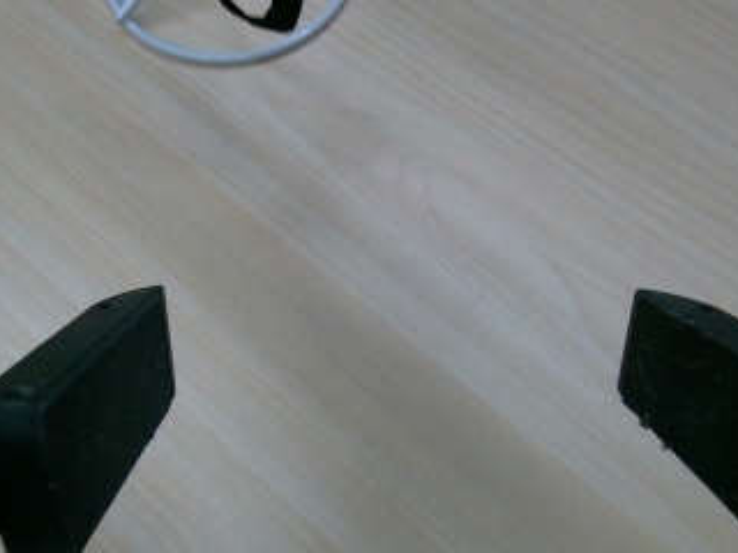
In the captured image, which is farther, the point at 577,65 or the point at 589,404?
the point at 577,65

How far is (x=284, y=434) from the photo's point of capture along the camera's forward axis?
20.2 cm

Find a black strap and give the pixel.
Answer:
[261,12]

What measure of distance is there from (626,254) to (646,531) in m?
0.115

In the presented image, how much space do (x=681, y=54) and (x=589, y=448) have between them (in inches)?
8.27

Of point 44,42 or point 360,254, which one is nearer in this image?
point 360,254

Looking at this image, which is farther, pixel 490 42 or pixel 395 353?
pixel 490 42

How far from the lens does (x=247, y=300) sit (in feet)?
0.712

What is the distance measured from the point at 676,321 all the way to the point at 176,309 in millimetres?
188

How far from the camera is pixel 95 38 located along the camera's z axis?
0.254m

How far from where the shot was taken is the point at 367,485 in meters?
0.197

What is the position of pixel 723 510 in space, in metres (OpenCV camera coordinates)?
(0.140, 0.093, 0.202)

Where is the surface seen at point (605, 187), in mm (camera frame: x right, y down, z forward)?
(112, -42, 241)

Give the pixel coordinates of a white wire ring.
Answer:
(211, 54)

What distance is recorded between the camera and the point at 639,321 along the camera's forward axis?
3.61 inches

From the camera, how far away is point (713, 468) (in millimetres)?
76

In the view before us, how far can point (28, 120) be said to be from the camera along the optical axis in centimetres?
23.9

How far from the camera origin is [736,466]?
0.236 feet

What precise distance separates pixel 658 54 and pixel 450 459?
233mm
